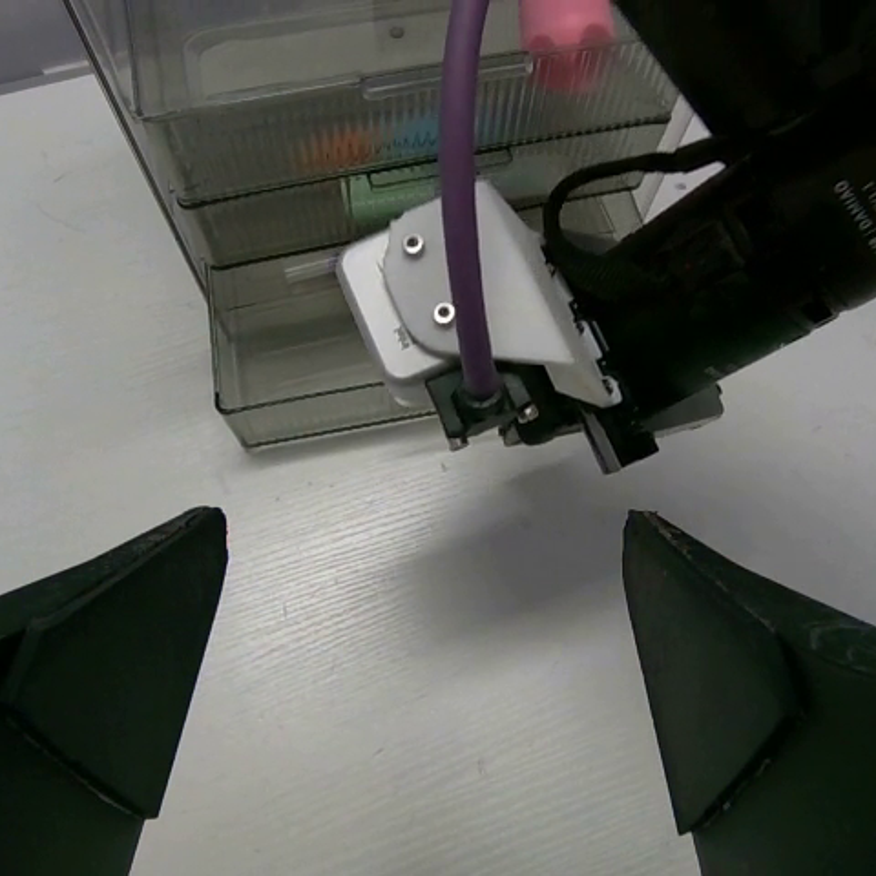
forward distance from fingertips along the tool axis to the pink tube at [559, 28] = 26 centimeters
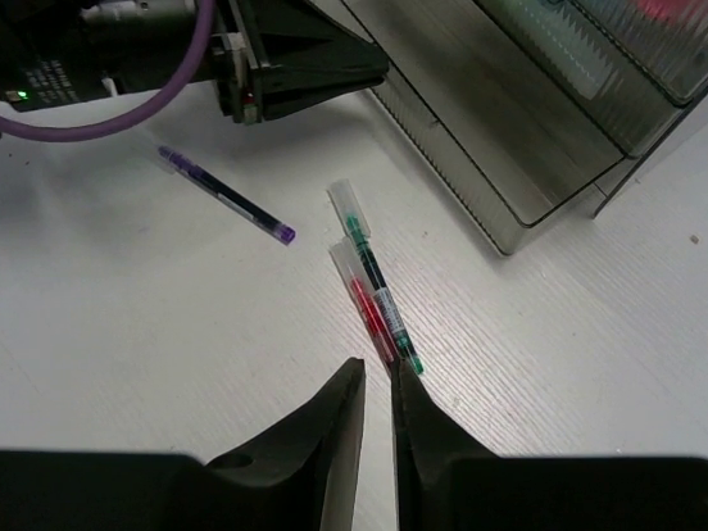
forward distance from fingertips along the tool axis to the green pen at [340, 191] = 20 centimeters
